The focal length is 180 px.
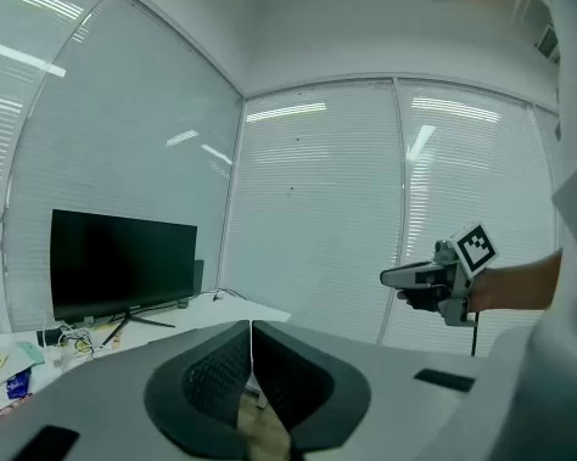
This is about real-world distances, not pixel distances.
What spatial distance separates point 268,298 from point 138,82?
1423 mm

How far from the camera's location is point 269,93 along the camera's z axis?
1.301 m

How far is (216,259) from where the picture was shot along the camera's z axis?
122.9 centimetres

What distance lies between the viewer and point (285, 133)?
48.35 inches

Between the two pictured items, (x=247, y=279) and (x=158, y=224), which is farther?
(x=247, y=279)

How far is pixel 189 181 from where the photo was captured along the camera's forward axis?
3.072ft

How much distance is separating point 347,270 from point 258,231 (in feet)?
2.012

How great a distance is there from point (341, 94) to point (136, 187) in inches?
54.69

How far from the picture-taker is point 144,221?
55.3 centimetres

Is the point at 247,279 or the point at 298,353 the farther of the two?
the point at 247,279

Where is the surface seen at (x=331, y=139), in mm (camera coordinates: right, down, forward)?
(290, -583, 1122)

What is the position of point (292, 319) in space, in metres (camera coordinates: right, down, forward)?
(0.039, 0.561, 1.102)

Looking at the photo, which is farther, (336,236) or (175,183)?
(336,236)

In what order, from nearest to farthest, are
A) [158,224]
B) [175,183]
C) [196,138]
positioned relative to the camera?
[158,224] < [175,183] < [196,138]

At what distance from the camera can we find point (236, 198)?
4.294 feet

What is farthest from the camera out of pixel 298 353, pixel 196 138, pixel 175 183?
pixel 196 138

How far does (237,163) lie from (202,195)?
1.429 ft

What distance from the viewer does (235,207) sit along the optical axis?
1308 millimetres

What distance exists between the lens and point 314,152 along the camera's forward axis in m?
1.152

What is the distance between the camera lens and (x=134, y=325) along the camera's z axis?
530 millimetres

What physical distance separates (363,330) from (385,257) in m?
0.431

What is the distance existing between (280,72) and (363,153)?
1037 millimetres

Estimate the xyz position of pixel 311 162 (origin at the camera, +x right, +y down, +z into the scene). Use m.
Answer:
(0.152, -0.437, 1.154)
